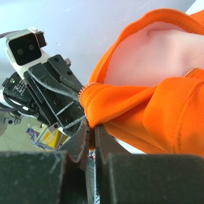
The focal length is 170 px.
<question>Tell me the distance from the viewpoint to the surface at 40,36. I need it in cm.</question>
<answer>24.8cm.</answer>
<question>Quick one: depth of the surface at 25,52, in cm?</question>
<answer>23.9cm.</answer>
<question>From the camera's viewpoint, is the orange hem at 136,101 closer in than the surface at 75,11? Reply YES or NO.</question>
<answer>YES.</answer>
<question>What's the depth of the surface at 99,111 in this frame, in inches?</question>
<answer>5.1in.</answer>
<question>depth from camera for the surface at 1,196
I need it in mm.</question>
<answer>28mm.</answer>
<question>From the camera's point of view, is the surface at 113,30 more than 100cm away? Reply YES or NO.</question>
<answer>NO.</answer>
